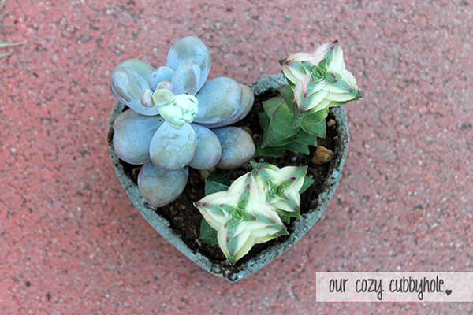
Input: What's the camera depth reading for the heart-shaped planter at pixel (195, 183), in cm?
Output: ~24.6 cm
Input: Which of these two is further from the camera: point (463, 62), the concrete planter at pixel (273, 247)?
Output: point (463, 62)
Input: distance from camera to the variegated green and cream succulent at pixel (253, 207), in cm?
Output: ~18.6 cm
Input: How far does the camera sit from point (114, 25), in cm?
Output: ~28.3 cm
